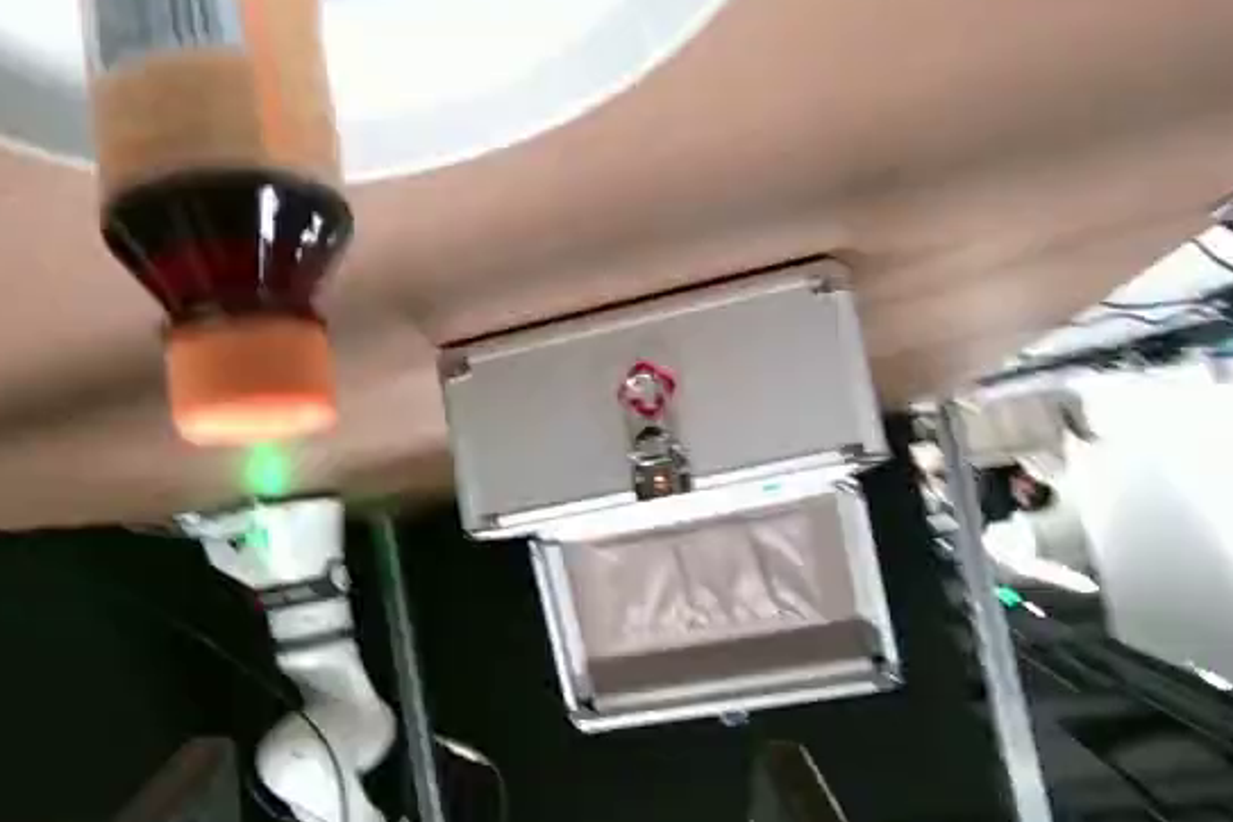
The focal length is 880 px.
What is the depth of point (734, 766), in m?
1.555
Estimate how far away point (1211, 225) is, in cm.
60.7
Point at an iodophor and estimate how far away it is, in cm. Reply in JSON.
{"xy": [219, 164], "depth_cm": 14.7}
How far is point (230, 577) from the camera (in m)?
1.255
